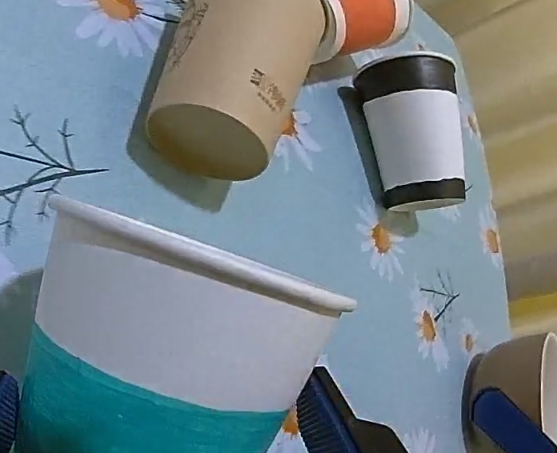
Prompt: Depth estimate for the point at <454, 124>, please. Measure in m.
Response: 0.30 m.

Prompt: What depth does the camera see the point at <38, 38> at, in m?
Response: 0.18 m.

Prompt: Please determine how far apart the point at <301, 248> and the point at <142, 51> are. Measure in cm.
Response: 12 cm.

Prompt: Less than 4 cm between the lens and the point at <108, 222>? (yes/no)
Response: No.

